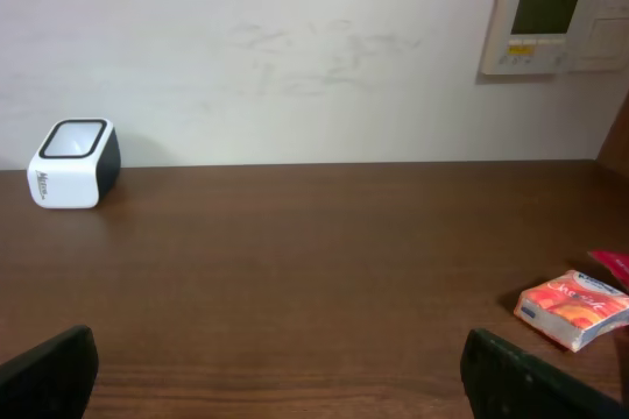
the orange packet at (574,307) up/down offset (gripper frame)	Down 129 millimeters
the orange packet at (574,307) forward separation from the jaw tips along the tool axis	174 millimeters
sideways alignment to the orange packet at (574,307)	Right 241 millimeters
